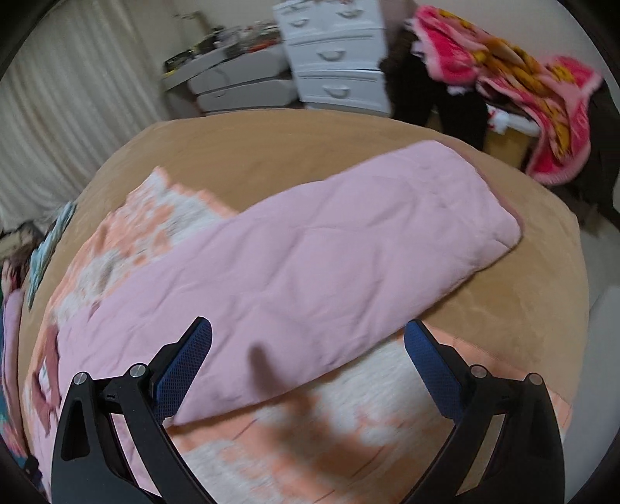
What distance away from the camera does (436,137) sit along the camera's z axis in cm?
25.0

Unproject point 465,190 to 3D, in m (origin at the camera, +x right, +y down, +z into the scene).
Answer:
(0.136, -0.056, 0.167)

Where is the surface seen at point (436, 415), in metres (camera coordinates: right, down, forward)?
(0.081, 0.101, 0.108)

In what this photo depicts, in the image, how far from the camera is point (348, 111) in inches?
38.84

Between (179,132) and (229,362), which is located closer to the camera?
(229,362)

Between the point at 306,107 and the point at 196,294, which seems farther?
the point at 306,107

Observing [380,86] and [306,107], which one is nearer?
[380,86]

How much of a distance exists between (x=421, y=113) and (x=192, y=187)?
30.36 inches

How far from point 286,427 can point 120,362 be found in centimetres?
14.3

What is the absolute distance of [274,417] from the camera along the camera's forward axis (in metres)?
0.134

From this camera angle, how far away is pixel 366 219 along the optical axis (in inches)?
6.85

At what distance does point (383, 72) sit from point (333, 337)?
908 mm

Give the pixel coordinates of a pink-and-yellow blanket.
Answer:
(519, 89)

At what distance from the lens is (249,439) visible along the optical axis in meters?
0.126

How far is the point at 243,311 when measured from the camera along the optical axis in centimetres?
15.1

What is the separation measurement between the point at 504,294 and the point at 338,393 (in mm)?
145

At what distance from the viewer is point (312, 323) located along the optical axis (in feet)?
0.456

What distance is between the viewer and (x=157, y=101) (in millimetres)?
1749
